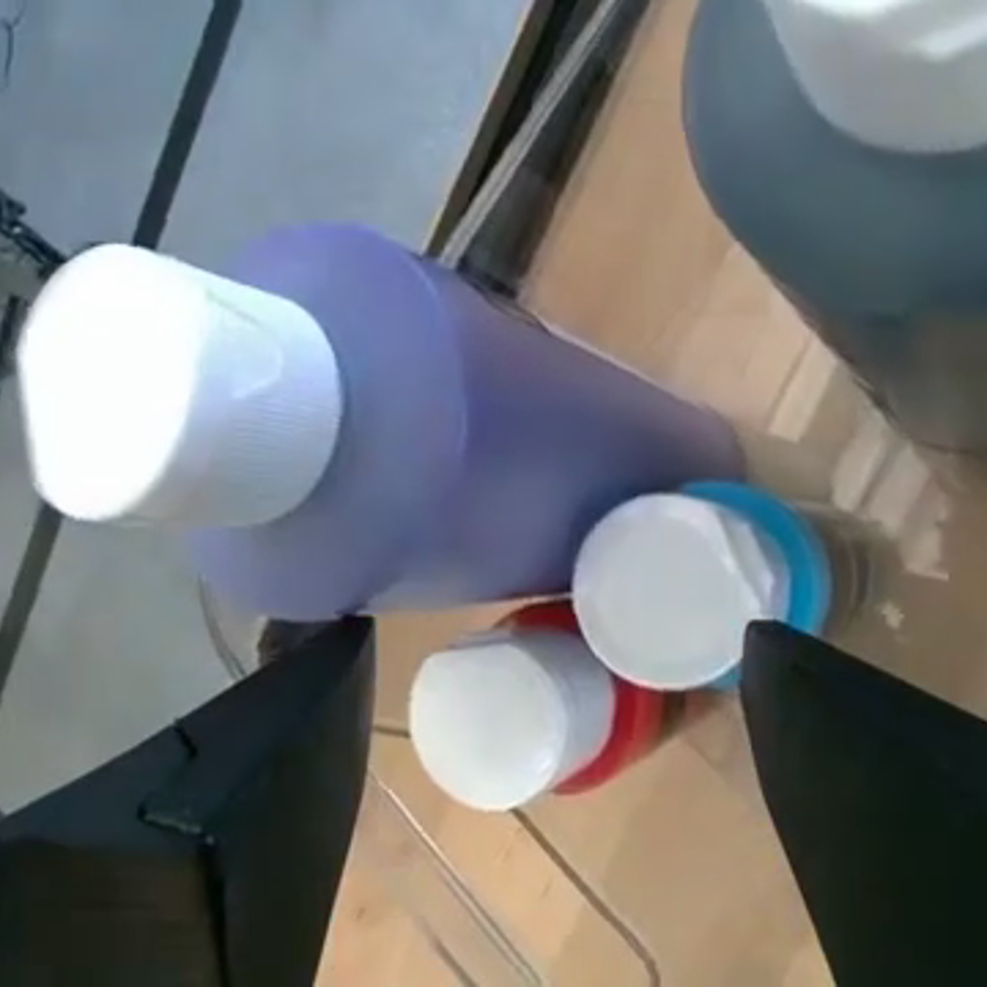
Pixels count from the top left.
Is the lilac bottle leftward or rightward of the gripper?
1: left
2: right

1: left

